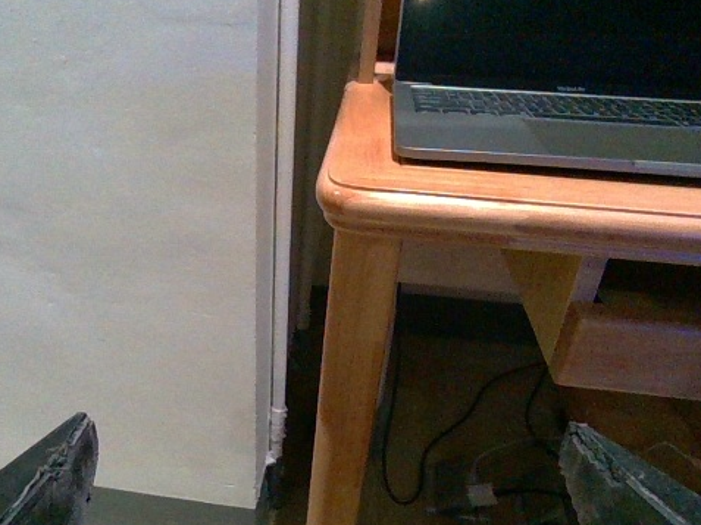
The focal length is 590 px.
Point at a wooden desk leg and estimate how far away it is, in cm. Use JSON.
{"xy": [362, 283], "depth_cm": 35.0}
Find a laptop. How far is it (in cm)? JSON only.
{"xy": [548, 99], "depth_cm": 48.8}
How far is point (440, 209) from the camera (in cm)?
30.8
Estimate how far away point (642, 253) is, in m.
0.303
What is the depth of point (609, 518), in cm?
8.8
